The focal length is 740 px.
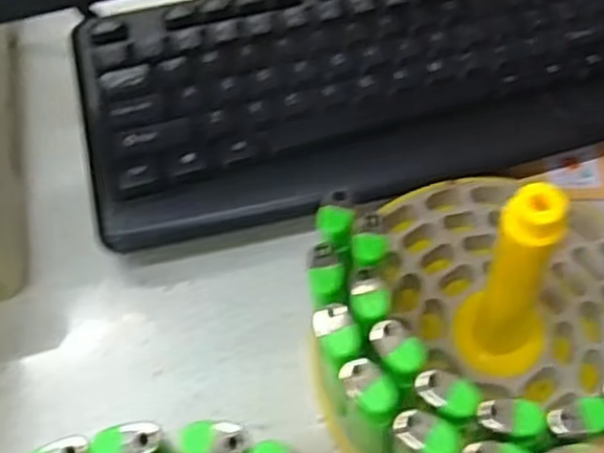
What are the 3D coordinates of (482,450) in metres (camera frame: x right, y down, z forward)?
(0.054, 0.066, 0.222)

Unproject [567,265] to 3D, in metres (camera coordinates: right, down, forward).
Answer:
(0.119, 0.018, 0.323)

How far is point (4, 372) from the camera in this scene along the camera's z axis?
0.341 m

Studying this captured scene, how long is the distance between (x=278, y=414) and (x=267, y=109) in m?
0.141

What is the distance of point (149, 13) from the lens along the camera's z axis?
407 mm

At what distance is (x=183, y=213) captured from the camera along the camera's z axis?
1.163 feet

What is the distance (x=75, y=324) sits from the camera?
349 mm

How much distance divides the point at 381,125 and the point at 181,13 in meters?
0.126

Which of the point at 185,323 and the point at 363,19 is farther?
the point at 363,19

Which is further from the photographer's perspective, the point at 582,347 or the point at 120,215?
the point at 120,215

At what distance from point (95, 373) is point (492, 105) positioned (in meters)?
0.220

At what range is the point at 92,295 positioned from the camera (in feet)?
1.162

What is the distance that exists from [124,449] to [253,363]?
0.355 ft

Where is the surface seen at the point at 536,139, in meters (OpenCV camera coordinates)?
(0.120, -0.045, 0.369)

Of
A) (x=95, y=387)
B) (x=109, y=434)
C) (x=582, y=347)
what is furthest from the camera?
(x=95, y=387)

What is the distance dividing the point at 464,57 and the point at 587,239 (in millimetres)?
114

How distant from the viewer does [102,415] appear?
0.329 metres

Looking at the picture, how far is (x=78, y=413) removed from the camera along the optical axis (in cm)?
33.1

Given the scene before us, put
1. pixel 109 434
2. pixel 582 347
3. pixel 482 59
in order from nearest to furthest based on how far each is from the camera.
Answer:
pixel 109 434 → pixel 582 347 → pixel 482 59

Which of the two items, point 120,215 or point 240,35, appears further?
point 240,35

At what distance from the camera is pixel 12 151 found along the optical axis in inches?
15.12

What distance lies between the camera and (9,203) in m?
0.369

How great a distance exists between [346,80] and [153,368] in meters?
0.161
